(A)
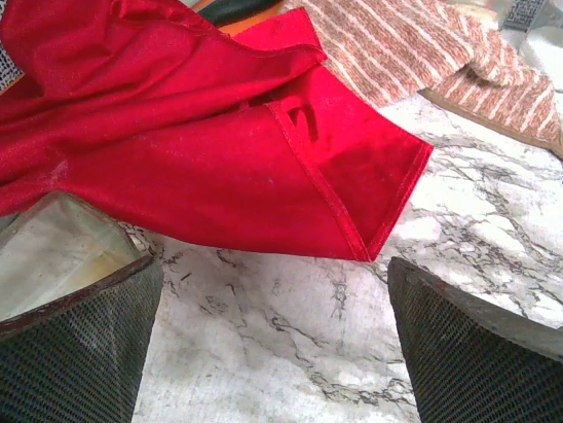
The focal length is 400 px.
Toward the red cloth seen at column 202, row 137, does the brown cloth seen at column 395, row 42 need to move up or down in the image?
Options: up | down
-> down
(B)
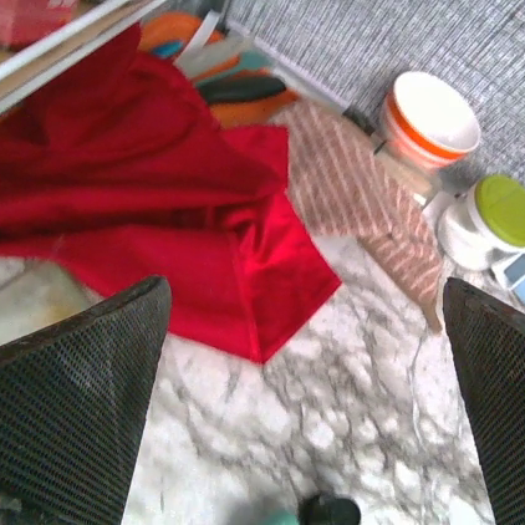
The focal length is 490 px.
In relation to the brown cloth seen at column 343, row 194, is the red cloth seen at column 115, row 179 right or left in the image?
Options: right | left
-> left
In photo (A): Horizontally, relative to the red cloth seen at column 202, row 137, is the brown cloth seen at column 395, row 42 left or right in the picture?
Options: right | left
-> right
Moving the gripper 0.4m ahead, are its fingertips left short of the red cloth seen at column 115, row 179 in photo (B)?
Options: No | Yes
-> No
